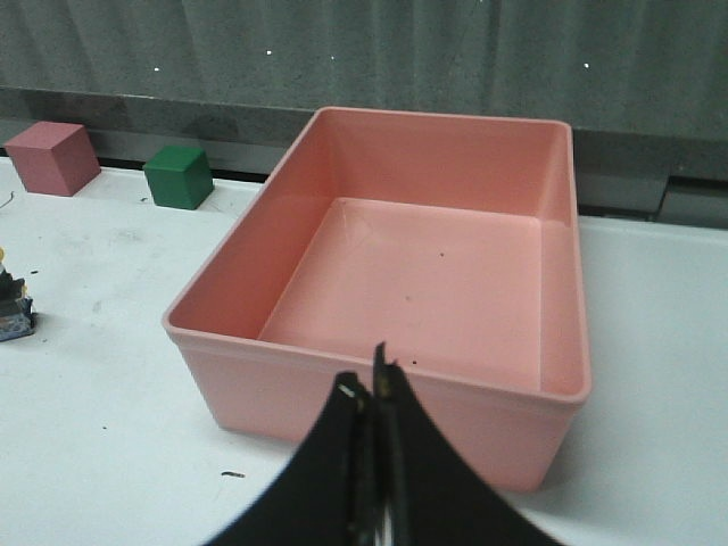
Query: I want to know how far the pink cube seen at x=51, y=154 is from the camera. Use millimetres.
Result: approx. 607 mm
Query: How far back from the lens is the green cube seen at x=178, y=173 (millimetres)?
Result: approx. 583 mm
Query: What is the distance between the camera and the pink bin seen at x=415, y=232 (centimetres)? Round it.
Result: approx. 56 cm
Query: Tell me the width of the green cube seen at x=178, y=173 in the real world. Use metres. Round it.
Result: approx. 0.06 m
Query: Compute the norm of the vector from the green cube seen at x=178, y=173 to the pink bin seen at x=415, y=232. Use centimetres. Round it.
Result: approx. 25 cm
